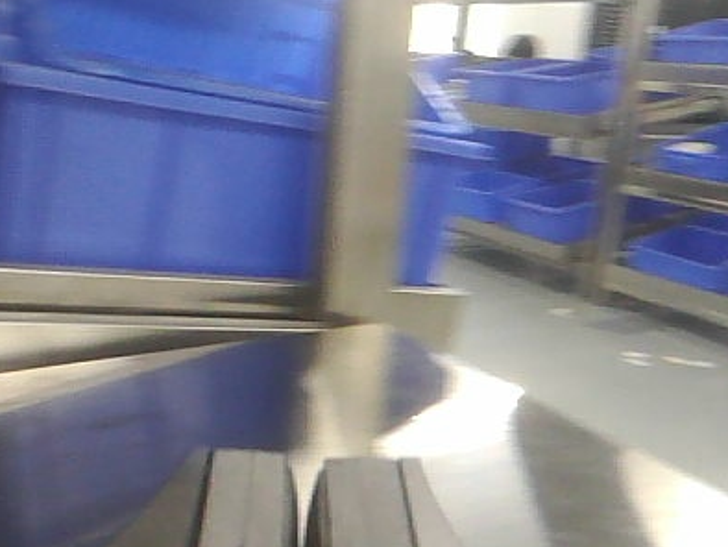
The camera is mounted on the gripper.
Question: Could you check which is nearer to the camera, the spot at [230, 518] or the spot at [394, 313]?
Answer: the spot at [230, 518]

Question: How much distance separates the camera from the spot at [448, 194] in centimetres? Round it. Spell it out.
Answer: eighty-nine centimetres

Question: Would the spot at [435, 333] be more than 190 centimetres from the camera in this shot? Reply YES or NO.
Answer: NO

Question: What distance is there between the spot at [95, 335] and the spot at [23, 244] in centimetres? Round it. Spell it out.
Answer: nine centimetres

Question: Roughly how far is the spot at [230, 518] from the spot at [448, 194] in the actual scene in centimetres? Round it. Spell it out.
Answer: eighty-one centimetres

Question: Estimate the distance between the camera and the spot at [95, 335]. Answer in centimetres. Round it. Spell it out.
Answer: sixty-eight centimetres

